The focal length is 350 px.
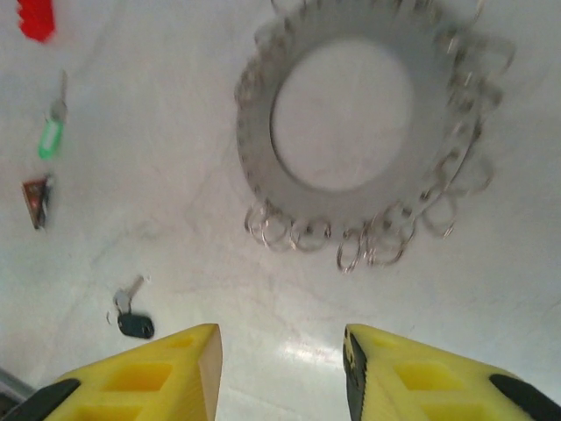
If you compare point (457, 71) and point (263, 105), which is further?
point (263, 105)

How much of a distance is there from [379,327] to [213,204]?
0.14 meters

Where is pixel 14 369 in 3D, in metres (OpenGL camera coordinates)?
(-0.359, -0.216, -0.468)

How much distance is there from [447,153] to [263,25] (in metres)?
0.14

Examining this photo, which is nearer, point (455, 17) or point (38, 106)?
point (455, 17)

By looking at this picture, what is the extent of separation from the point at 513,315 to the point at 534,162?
6.6 centimetres

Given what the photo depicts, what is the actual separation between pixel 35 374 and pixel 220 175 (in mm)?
398

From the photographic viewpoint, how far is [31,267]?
427 millimetres

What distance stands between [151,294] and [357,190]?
20.0cm

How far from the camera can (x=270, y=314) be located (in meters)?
0.22

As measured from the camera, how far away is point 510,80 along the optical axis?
14.7 cm

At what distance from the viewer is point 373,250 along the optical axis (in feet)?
0.60

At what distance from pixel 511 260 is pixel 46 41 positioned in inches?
18.90

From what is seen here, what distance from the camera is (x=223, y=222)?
0.24m

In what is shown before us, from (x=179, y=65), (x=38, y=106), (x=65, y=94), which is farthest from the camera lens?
(x=38, y=106)

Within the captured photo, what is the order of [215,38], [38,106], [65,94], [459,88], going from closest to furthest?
[459,88] < [215,38] < [65,94] < [38,106]

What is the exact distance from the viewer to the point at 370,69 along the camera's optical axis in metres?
0.18

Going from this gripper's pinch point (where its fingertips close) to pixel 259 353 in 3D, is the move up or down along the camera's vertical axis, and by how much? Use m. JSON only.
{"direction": "down", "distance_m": 0.059}

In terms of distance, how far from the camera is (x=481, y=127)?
0.15 m

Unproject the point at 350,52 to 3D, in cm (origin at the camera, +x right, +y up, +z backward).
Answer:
(4.0, 8.7, -18.6)

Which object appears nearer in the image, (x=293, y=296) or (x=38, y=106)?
(x=293, y=296)

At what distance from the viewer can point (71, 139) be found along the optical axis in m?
0.36

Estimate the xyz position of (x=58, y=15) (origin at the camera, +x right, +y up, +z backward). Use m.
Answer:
(-0.234, 0.210, -0.366)

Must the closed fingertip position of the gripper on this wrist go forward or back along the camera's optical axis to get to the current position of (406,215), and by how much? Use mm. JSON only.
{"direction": "forward", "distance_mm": 80}

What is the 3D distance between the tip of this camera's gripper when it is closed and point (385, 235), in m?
0.10

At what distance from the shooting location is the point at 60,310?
1.273 ft

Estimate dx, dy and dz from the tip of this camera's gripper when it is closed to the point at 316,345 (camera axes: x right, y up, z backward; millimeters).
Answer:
(22, -44, -112)
